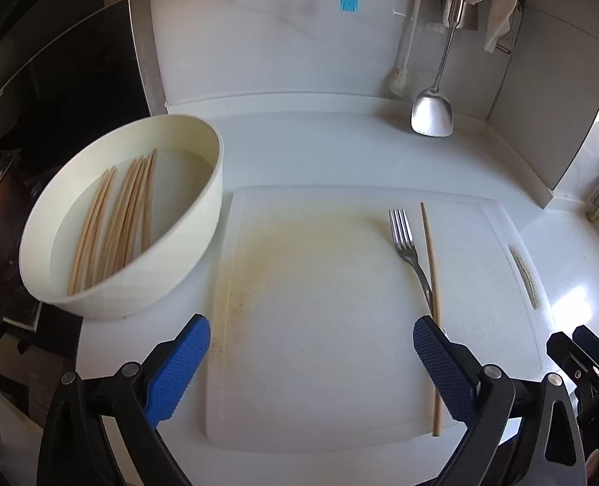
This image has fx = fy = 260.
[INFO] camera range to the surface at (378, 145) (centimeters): 38.6
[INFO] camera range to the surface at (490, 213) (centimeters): 29.2
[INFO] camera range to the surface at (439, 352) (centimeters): 7.9
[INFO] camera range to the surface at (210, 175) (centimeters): 29.6
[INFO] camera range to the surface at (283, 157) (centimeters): 35.2
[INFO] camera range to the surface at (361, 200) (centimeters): 28.9
